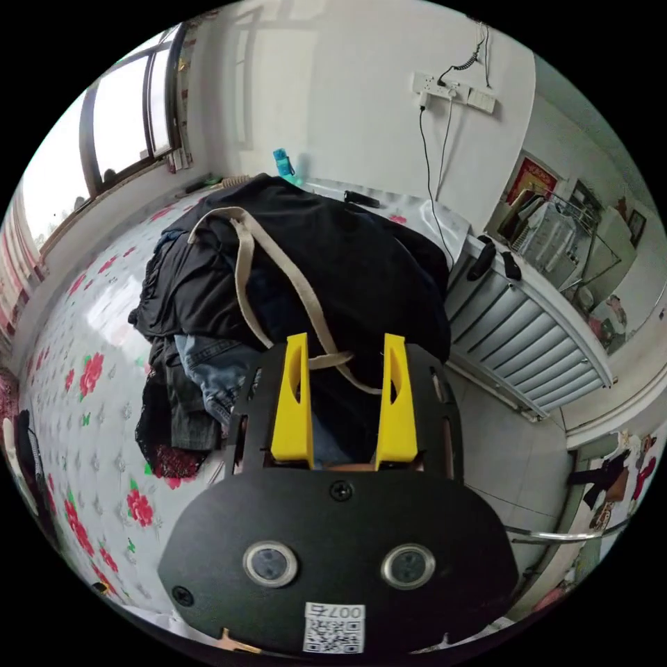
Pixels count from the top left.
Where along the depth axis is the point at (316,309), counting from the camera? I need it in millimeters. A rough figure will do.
184 mm
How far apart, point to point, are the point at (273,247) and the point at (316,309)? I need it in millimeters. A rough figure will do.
84 mm
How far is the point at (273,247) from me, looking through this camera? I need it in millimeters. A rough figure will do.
188 mm
